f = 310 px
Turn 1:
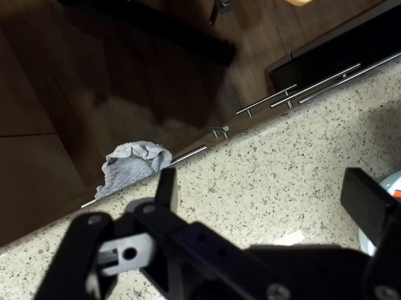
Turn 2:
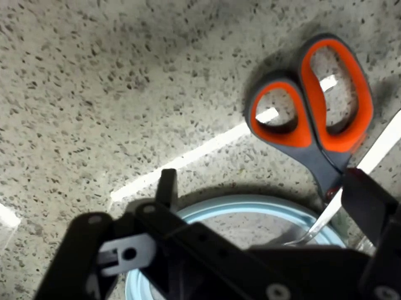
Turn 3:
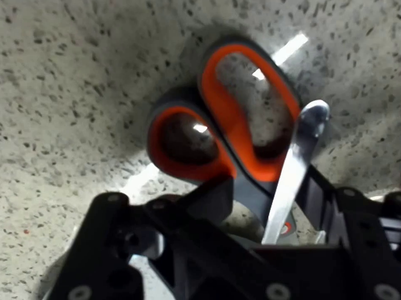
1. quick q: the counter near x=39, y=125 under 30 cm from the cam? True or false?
True.
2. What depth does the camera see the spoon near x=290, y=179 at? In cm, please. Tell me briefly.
14.4 cm.
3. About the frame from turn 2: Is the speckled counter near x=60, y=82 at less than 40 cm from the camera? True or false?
True.
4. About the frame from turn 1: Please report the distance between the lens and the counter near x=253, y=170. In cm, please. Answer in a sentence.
The depth is 39.8 cm.
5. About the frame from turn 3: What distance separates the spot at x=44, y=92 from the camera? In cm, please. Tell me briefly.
Close to 13.5 cm.
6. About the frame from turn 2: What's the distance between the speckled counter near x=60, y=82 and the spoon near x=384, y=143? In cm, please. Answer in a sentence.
I get 21.5 cm.
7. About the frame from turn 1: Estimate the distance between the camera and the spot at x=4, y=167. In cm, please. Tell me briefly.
Estimated at 65.7 cm.
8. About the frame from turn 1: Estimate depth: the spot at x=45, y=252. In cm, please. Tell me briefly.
About 36.8 cm.
